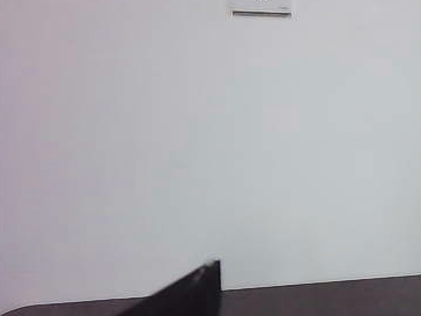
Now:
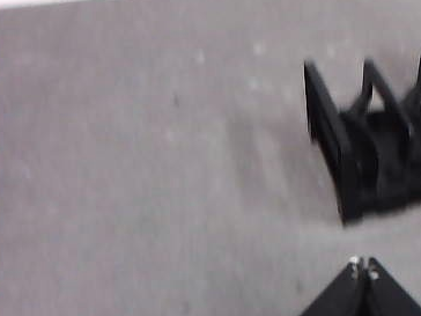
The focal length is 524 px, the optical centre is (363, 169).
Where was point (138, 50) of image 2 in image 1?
out of view
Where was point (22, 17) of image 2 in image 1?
[107, 313]
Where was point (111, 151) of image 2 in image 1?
out of view
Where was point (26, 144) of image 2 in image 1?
out of view
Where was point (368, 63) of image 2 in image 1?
out of view
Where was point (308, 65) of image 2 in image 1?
out of view
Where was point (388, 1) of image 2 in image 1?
[393, 315]
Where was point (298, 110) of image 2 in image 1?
out of view
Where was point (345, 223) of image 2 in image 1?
out of view
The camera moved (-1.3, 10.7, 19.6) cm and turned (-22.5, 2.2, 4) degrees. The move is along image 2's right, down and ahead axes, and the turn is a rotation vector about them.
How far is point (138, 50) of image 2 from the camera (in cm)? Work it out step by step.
Match in image 1: out of view, so can't triangulate
Depth: about 58.0 cm
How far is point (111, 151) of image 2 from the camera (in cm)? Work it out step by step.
Match in image 1: out of view, so can't triangulate
Depth: about 45.6 cm
